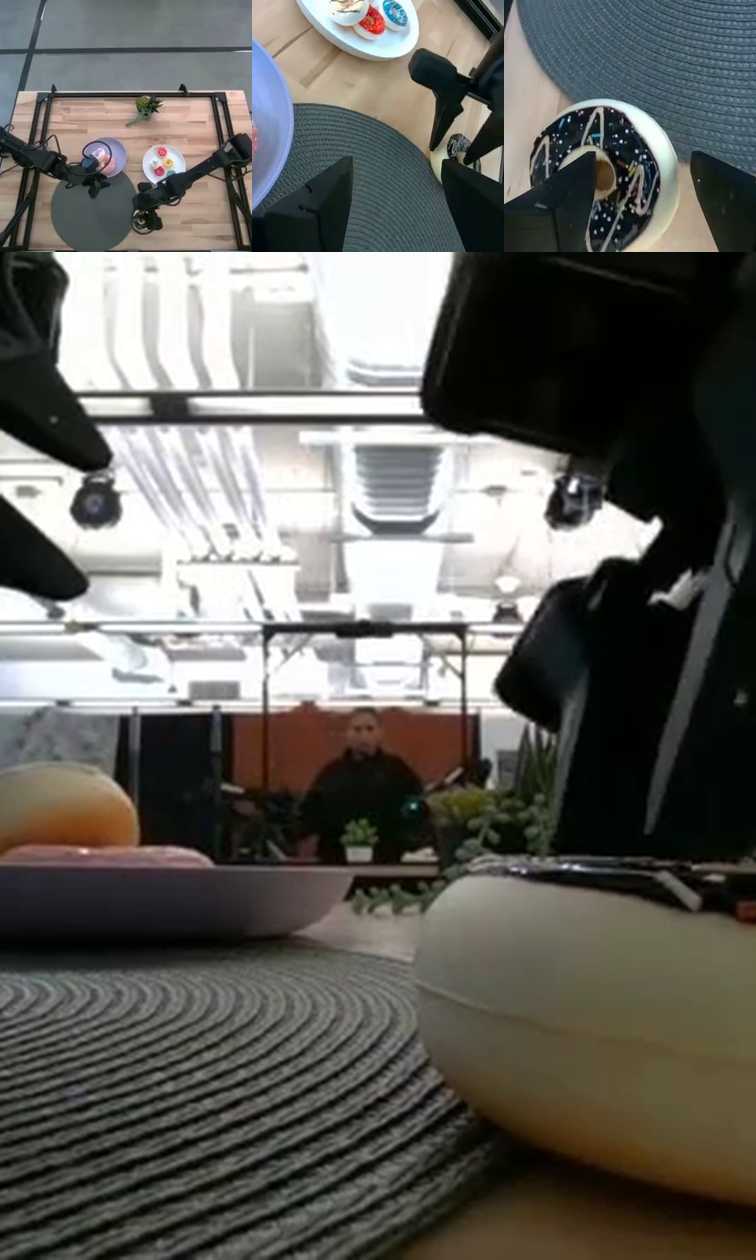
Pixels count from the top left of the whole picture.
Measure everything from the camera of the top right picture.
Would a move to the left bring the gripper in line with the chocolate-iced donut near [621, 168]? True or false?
True

